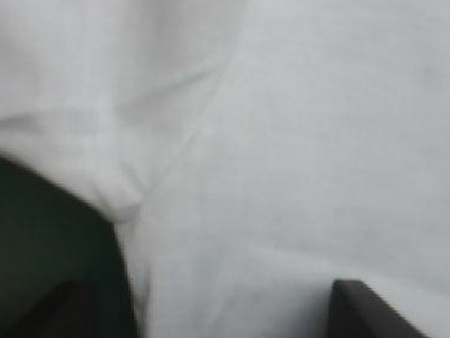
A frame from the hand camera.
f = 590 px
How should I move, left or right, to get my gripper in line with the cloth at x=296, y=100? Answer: With the gripper as reference, the cloth at x=296, y=100 sits to the right.
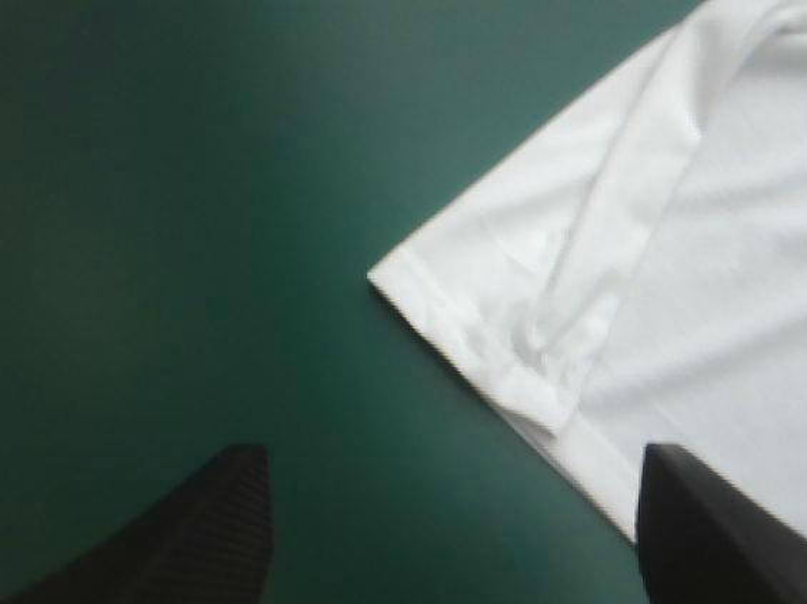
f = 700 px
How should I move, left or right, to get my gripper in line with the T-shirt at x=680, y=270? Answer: With the gripper as reference, the T-shirt at x=680, y=270 sits to the right.
